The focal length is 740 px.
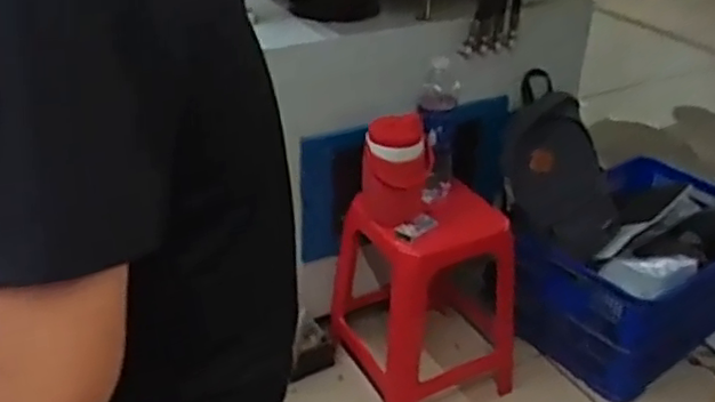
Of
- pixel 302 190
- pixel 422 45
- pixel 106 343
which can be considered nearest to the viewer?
pixel 106 343

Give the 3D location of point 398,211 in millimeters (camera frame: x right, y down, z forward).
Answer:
(81, 22, 1475)

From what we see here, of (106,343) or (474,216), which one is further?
(474,216)

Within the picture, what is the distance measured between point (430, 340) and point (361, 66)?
72.9cm

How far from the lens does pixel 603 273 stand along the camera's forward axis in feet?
5.208

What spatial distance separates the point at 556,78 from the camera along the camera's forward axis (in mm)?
1633

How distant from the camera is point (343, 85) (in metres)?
1.408

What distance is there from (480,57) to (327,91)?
0.362 m

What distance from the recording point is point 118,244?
51.5cm

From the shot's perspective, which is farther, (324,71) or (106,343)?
(324,71)

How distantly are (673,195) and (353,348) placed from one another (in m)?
0.830

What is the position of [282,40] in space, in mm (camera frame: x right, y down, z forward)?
(-142, -304, 1404)

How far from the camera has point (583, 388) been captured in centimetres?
164.9

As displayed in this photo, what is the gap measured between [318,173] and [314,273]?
27.9cm

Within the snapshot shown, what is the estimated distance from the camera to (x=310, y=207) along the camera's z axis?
1.580 meters

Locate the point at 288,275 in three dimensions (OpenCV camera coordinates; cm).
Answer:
(-7.4, 8.0, 79.1)

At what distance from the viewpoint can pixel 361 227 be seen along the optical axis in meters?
1.545

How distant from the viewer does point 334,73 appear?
1.400 meters

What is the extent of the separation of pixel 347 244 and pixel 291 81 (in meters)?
0.380

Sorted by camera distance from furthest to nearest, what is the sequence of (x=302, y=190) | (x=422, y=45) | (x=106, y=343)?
(x=302, y=190)
(x=422, y=45)
(x=106, y=343)

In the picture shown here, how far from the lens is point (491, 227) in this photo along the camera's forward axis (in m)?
1.485

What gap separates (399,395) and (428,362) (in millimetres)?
145
